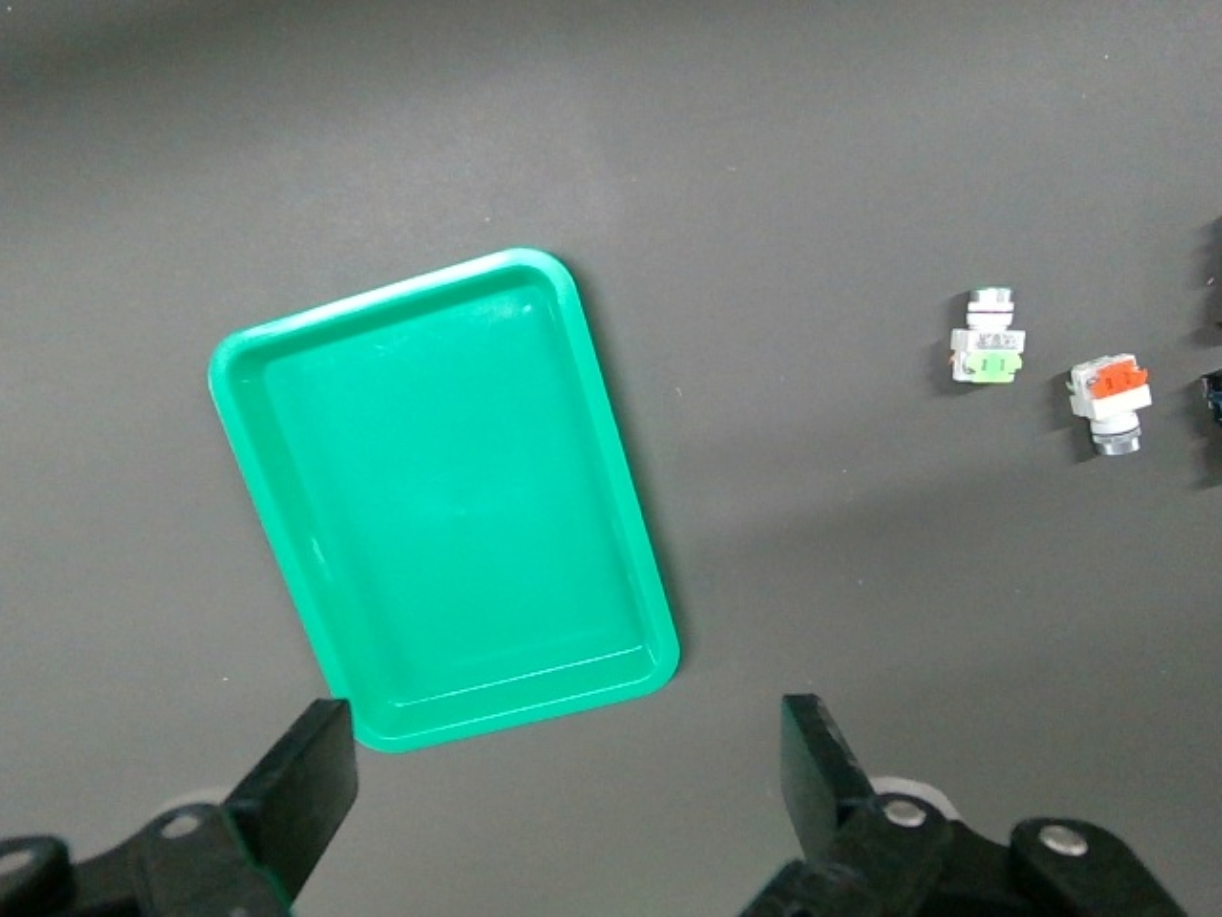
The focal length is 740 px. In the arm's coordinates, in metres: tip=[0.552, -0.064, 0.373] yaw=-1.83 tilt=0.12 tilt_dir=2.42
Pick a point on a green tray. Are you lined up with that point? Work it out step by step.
Green tray: at (422, 425)
Where the gripper would land: (628, 459)
Offset right in the image ≈ -0.150 m
Offset up in the image ≈ 0.022 m
Image right, in the arm's axes = (cos(yaw), sin(yaw)) = (cos(-1.83), sin(-1.83)) = (-0.256, -0.967)
Image up, in the arm's axes = (-sin(yaw), cos(yaw)) = (0.967, -0.256)
Move = offset right * image right + offset up * image up = -0.150 * (-0.256, -0.967) + 0.022 * (0.967, -0.256) = (0.060, 0.139) m
Goal = tip + move = (0.552, -0.064) + (0.060, 0.139) = (0.612, 0.075) m
Length of the move = sqrt(0.060^2 + 0.139^2) = 0.151 m
Lined up (within 0.02 m)? 0.151 >= 0.02, so no
